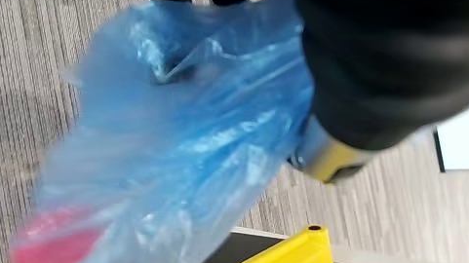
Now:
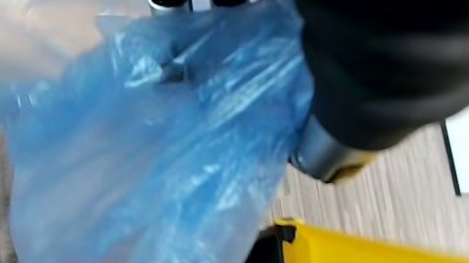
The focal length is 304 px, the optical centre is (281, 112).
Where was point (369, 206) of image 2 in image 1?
[363, 188]
